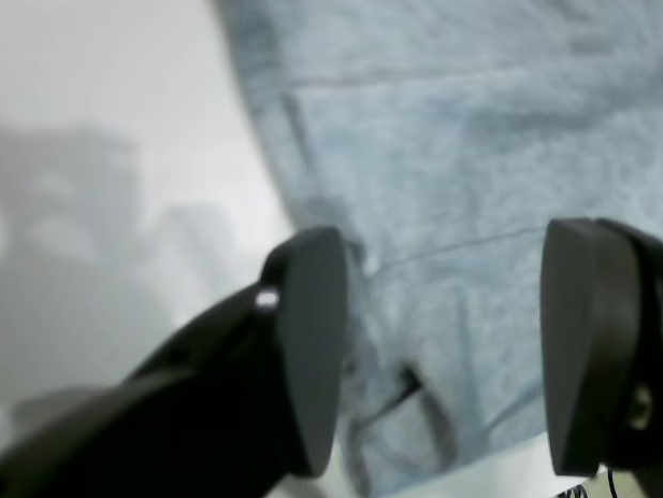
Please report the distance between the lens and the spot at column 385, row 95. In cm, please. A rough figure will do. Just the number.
26

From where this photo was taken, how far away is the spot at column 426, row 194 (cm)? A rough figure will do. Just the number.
26

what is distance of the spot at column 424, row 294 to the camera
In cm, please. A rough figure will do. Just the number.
26

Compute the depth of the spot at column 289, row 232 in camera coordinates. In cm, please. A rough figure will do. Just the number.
25

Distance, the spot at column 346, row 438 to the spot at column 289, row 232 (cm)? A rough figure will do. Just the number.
9

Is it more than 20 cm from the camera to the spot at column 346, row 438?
Yep

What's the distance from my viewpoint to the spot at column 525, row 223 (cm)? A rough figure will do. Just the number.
27

